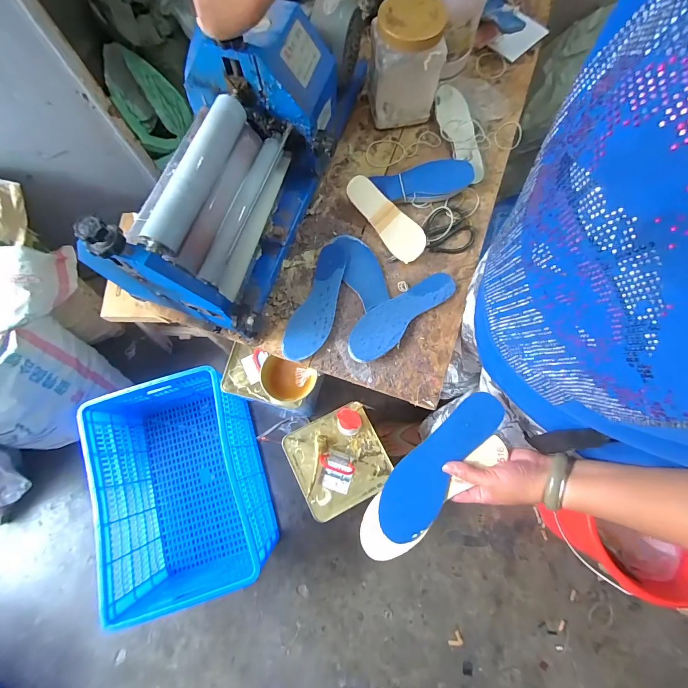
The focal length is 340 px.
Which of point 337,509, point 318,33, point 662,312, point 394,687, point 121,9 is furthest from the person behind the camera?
point 121,9

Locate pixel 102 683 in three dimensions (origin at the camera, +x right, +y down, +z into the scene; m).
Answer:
(-0.744, 1.047, 1.032)

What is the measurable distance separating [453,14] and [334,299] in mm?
595

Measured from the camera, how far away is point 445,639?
1063mm

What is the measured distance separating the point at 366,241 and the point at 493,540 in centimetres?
108.0

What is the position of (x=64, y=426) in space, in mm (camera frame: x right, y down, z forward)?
(-882, 262, 1062)

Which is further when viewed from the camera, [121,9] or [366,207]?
[121,9]

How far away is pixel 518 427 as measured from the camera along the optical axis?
0.511 m

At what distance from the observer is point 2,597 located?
1147 millimetres

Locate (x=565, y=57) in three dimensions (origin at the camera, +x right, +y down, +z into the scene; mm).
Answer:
(703, -911, 1104)

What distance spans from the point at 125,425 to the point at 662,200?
140.3 cm

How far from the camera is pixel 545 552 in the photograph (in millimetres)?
1116

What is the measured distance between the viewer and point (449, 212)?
0.678 m

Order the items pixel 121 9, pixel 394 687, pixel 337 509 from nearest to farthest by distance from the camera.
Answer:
pixel 337 509 < pixel 394 687 < pixel 121 9

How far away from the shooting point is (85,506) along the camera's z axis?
4.005 feet

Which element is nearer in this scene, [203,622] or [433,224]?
[433,224]

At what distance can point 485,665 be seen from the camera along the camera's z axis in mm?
1069

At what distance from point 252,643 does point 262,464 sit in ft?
1.838

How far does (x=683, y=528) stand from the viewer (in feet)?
1.009

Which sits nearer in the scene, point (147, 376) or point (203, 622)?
point (203, 622)

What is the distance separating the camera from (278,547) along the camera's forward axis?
1215 mm

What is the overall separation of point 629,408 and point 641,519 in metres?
0.194

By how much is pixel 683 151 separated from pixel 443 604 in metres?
1.362
